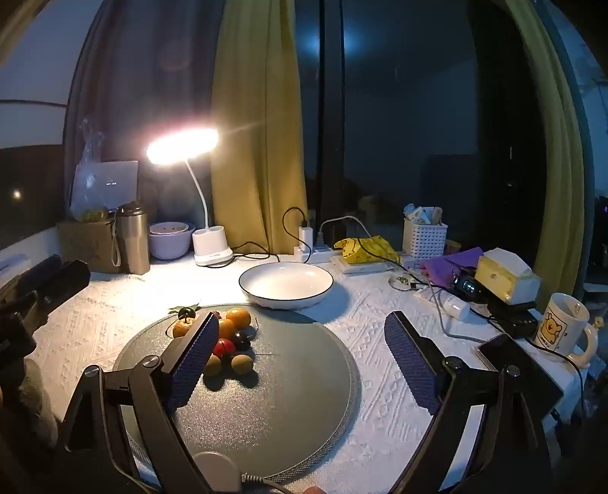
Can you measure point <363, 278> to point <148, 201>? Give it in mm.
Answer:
655
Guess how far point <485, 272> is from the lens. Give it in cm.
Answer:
34.1
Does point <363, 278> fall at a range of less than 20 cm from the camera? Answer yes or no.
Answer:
No
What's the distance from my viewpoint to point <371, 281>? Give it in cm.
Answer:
49.1
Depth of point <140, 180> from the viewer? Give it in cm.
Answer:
56.8
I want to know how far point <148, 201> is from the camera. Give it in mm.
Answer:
603
